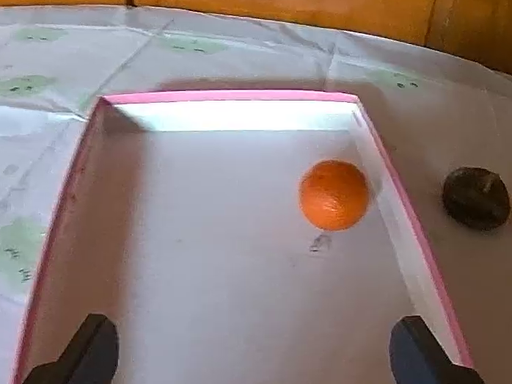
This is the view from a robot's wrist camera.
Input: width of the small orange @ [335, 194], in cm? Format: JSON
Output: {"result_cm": 3.8}
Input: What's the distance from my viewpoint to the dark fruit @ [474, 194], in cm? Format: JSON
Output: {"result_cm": 26.2}
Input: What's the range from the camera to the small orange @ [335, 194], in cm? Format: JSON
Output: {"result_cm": 23.3}
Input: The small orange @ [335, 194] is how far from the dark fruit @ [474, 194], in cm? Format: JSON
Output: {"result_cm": 10.1}
